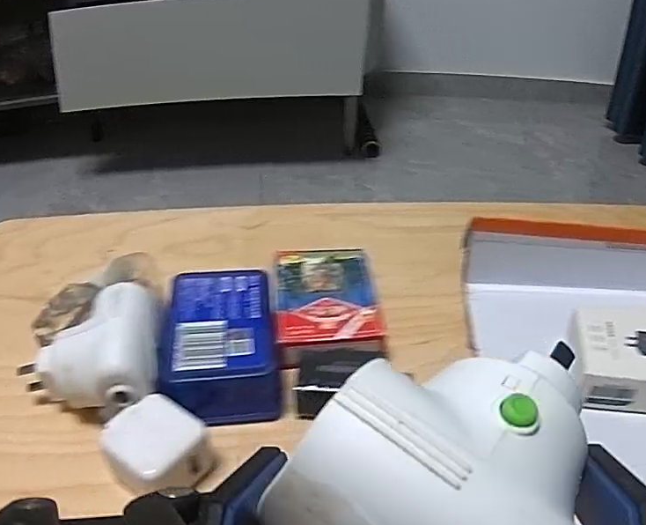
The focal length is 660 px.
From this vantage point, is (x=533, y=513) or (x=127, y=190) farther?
(x=127, y=190)

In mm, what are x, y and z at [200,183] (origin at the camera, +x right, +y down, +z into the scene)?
(-246, -157, 1295)

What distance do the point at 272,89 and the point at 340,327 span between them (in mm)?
929

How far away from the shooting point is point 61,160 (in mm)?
1389

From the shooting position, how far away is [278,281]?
38.0cm

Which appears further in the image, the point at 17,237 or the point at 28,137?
the point at 28,137

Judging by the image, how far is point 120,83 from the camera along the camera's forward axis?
1160mm

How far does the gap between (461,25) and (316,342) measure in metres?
1.458

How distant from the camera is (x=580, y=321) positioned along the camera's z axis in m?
0.335

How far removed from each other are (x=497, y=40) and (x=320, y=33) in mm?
682

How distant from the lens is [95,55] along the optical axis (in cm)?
112.3

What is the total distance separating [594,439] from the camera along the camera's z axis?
299 mm

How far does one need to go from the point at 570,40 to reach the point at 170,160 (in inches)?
42.16

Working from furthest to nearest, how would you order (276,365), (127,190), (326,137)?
(326,137)
(127,190)
(276,365)

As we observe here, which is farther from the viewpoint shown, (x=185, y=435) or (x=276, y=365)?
(x=276, y=365)

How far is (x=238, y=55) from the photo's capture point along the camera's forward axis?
1.153m

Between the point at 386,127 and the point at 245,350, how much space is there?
50.58 inches

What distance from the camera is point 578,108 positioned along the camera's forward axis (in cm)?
169.3

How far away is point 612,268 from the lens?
39.0 cm

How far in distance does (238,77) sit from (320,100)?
49.1cm

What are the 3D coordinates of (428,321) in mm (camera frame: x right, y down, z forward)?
(61, 34, 378)

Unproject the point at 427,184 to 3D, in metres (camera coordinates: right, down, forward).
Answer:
(0.207, -0.158, 1.312)

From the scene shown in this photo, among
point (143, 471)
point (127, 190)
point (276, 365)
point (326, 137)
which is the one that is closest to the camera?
point (143, 471)
